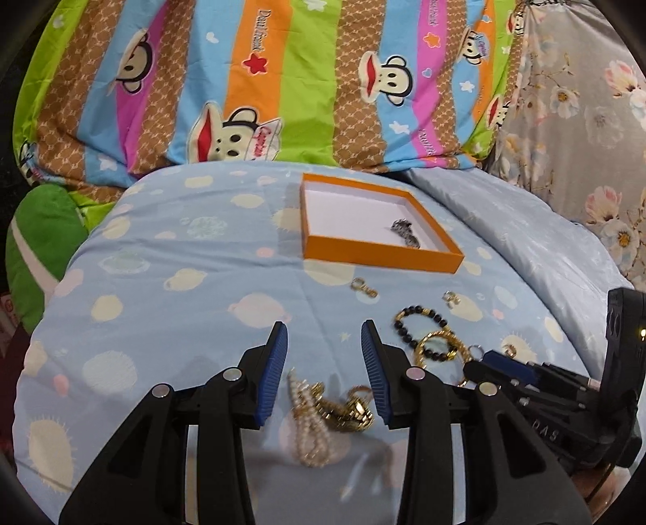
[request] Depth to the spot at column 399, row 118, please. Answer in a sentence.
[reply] The camera sees the spot at column 399, row 118 at a depth of 62.8 cm.
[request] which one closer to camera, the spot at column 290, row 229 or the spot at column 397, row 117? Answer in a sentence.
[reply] From the camera's viewpoint, the closer of the spot at column 290, row 229 and the spot at column 397, row 117 is the spot at column 290, row 229.
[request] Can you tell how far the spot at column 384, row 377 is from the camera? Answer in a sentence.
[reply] The picture puts the spot at column 384, row 377 at a depth of 7.8 cm.
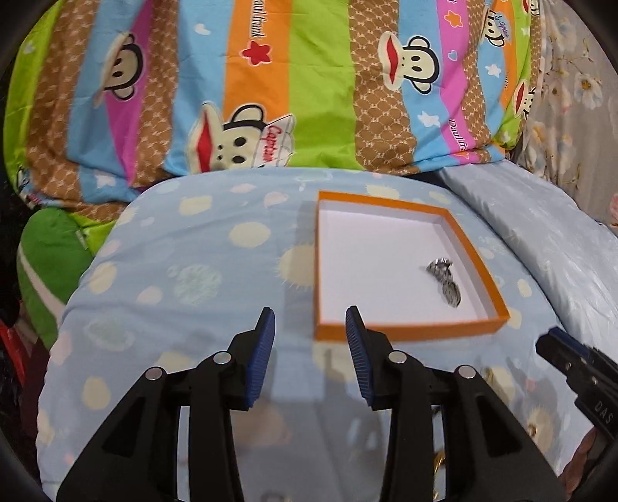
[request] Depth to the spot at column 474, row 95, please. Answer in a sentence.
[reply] The camera sees the spot at column 474, row 95 at a depth of 50.8 cm.
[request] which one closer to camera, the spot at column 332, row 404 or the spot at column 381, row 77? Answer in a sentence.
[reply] From the camera's viewpoint, the closer of the spot at column 332, row 404 and the spot at column 381, row 77 is the spot at column 332, row 404.
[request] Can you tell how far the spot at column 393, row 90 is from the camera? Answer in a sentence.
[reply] The picture puts the spot at column 393, row 90 at a depth of 46.4 cm.
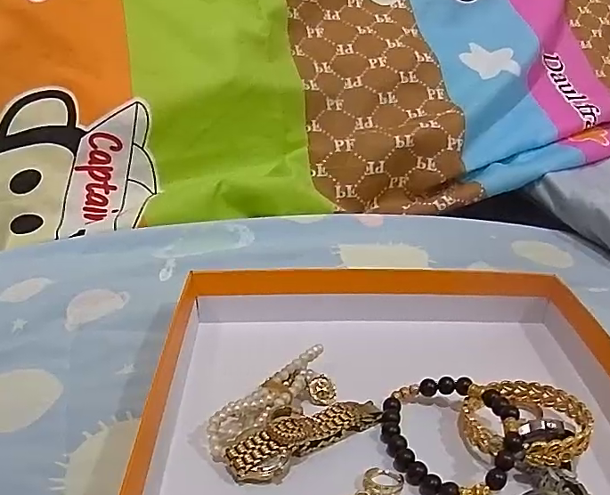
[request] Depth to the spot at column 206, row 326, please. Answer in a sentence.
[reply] The camera sees the spot at column 206, row 326 at a depth of 29.0 cm.
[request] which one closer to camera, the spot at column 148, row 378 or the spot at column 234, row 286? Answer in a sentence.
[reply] From the camera's viewpoint, the closer of the spot at column 148, row 378 and the spot at column 234, row 286 is the spot at column 148, row 378.
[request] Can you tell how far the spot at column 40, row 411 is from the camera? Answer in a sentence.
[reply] The picture puts the spot at column 40, row 411 at a depth of 21.7 cm.
